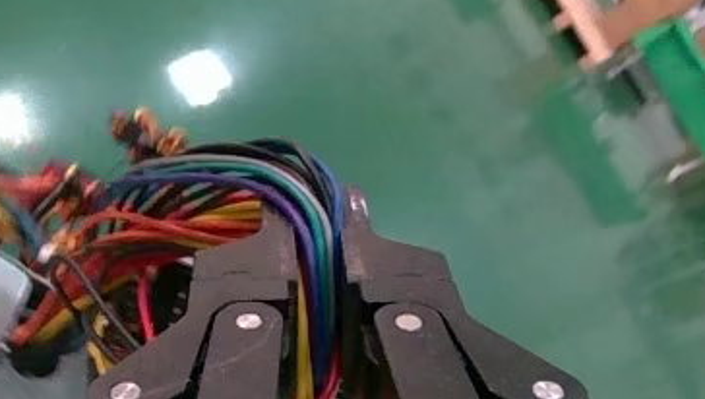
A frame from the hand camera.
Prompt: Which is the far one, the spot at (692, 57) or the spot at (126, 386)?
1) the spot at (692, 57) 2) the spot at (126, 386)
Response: 1

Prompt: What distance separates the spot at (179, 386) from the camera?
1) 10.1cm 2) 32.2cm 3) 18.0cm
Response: 1

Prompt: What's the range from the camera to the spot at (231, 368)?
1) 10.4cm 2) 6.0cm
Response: 1

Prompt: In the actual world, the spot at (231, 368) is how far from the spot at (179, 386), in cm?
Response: 0.7cm.

